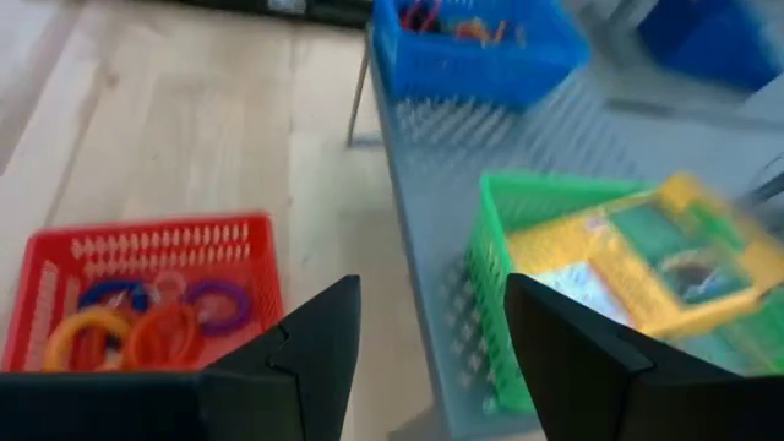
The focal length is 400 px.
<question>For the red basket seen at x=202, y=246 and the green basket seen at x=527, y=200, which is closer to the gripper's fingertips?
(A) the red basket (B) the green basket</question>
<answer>B</answer>
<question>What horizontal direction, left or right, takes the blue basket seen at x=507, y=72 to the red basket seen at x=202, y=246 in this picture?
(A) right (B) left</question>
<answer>B</answer>
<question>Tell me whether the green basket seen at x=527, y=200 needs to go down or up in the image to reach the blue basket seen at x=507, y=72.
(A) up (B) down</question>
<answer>A</answer>
